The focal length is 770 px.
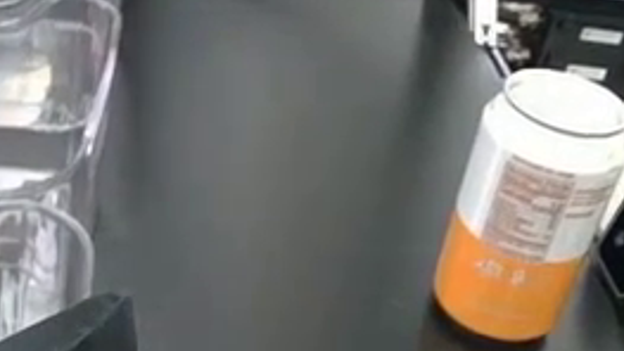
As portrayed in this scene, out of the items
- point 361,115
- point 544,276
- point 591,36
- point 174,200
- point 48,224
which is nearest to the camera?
point 48,224

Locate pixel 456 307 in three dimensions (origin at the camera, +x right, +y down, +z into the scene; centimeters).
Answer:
(7.0, 6.4, 36.9)

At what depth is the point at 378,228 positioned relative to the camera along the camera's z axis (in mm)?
432

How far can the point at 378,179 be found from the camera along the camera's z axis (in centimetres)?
47.3

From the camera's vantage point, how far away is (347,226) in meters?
0.43

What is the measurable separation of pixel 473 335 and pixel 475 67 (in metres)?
0.31

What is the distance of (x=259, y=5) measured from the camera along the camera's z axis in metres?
0.65

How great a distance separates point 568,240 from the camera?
0.33 meters

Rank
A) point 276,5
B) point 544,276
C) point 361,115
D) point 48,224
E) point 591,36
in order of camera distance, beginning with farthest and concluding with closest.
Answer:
point 591,36 > point 276,5 > point 361,115 > point 544,276 > point 48,224

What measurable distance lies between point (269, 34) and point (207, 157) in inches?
7.24

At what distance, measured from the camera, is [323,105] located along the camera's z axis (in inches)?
21.09

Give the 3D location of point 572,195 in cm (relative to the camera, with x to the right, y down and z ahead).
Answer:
(10.9, 0.9, 31.8)

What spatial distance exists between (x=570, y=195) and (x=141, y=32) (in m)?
0.37

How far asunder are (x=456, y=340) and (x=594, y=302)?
0.296 feet

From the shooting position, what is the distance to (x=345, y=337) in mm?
359

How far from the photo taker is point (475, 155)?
33.9 cm

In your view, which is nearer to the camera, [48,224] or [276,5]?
[48,224]

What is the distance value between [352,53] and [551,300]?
0.31 m

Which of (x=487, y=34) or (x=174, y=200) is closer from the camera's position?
(x=174, y=200)

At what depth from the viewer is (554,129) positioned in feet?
1.03

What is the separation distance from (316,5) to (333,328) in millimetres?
379

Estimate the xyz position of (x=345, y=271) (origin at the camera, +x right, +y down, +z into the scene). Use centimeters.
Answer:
(1.7, 5.0, 39.7)

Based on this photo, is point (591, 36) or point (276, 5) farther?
point (591, 36)
